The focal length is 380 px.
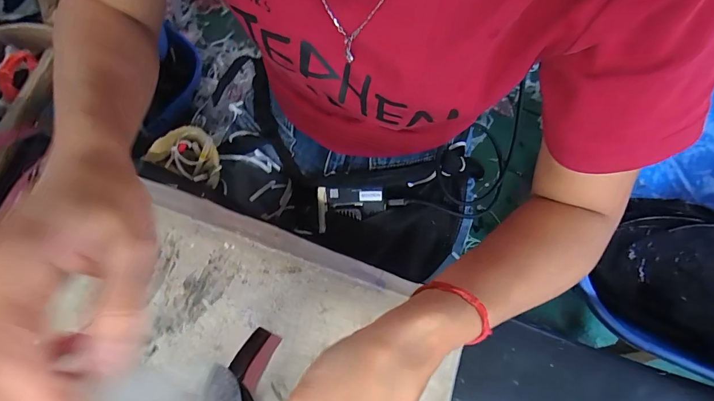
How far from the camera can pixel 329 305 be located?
319 mm

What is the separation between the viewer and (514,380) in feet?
1.078

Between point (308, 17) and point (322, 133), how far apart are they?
0.575ft

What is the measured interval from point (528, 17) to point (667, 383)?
344 mm

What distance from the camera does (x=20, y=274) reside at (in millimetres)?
142

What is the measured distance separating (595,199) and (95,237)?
0.987ft

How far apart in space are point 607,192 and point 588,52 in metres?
0.117

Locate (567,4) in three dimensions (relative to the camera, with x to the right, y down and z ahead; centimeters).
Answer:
(9.9, -9.2, 17.9)

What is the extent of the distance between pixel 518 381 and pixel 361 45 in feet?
0.985

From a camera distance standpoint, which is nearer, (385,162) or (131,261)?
(131,261)

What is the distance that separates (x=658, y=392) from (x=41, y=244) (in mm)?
448

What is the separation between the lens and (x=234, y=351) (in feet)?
1.015

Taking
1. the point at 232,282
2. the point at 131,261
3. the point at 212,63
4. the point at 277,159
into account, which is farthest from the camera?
the point at 212,63

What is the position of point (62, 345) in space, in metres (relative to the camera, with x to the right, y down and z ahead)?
(-0.111, 0.055, 0.144)

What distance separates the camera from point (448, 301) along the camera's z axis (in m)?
0.200

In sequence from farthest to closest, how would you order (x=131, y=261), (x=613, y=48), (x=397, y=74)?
(x=397, y=74) → (x=613, y=48) → (x=131, y=261)

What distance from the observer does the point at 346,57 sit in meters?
0.258

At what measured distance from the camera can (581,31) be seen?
18.1 cm

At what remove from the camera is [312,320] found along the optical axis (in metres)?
0.315

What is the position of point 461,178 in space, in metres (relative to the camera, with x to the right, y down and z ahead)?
(0.121, -0.026, 0.444)

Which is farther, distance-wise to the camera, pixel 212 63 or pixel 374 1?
pixel 212 63

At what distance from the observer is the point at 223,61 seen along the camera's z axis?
1.175 meters

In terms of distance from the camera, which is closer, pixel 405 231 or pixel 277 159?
pixel 405 231
